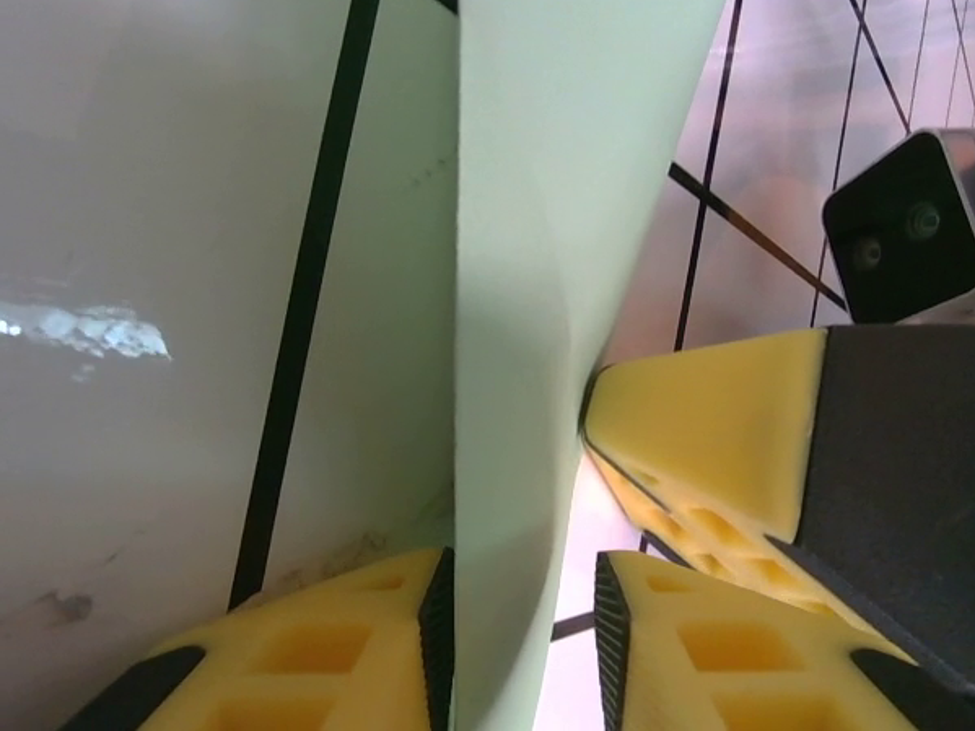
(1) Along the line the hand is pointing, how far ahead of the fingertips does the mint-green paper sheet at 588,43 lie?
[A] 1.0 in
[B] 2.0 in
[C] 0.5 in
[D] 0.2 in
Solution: B
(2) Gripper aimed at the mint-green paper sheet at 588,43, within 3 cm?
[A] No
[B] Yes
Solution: A
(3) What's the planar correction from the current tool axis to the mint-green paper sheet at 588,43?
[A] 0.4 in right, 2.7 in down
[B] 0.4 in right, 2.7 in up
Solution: B
